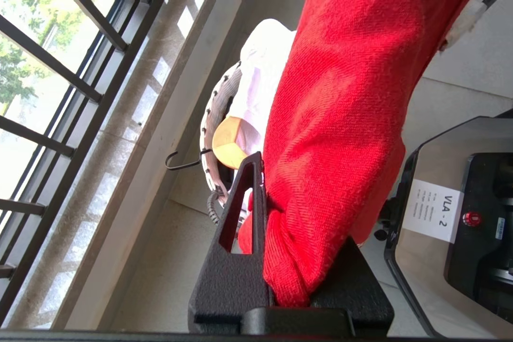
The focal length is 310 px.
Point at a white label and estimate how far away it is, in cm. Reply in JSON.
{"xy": [433, 210], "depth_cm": 62.6}
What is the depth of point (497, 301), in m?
0.61
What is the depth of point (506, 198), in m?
0.62
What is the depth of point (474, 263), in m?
0.61
